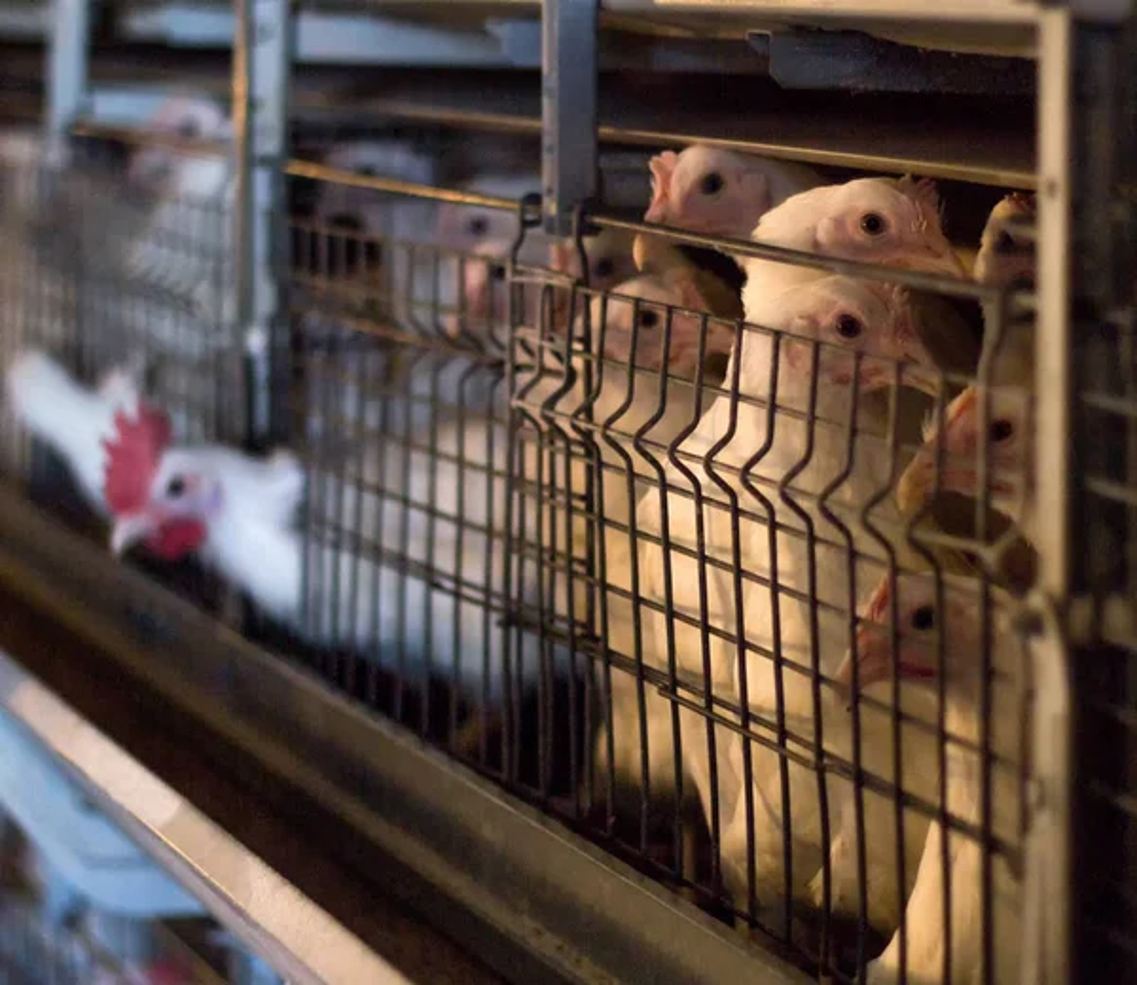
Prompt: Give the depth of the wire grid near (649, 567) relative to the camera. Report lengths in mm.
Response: 1134

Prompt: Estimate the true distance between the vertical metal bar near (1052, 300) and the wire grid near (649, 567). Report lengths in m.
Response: 0.396

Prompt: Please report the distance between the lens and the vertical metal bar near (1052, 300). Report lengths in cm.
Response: 77.8

